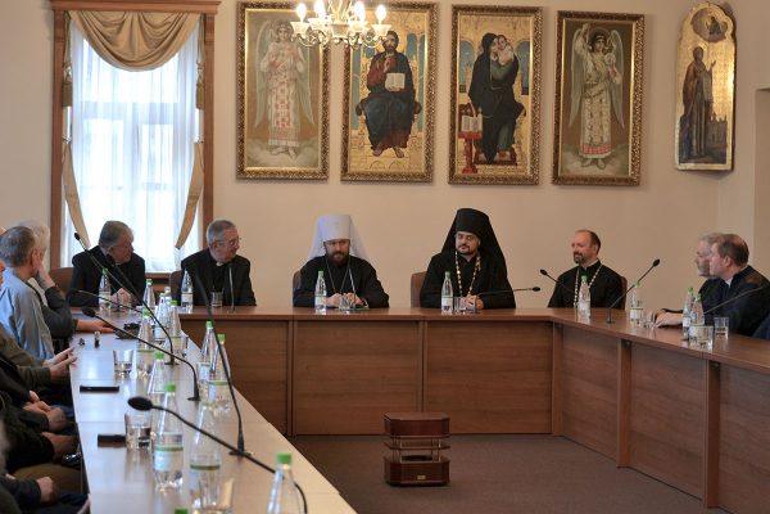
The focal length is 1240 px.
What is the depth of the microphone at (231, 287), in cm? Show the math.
Edges: (230, 265), (232, 309)
Real size across the view ~ 31.3 cm
Size in pixels = sqrt((232 - 230)**2 + (309 - 265)**2) = 44 px
Depth = focal length * real size / size in pixels = 1240 * 31.3 / 44 = 882.1 cm
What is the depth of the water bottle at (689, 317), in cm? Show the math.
Edges: (690, 287), (686, 340)
Real size across the view ~ 29.7 cm
Size in pixels = sqrt((690 - 686)**2 + (340 - 287)**2) = 53 px
Depth = focal length * real size / size in pixels = 1240 * 29.7 / 53 = 694.9 cm
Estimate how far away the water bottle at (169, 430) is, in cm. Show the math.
Edges: (169, 384), (166, 490)
Real size across the view ~ 27.9 cm
Size in pixels = sqrt((169 - 166)**2 + (490 - 384)**2) = 106 px
Depth = focal length * real size / size in pixels = 1240 * 27.9 / 106 = 326.4 cm
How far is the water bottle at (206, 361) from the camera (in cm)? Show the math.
Edges: (208, 320), (203, 400)
Real size across the view ~ 33.6 cm
Size in pixels = sqrt((208 - 203)**2 + (400 - 320)**2) = 80 px
Depth = focal length * real size / size in pixels = 1240 * 33.6 / 80 = 520.8 cm
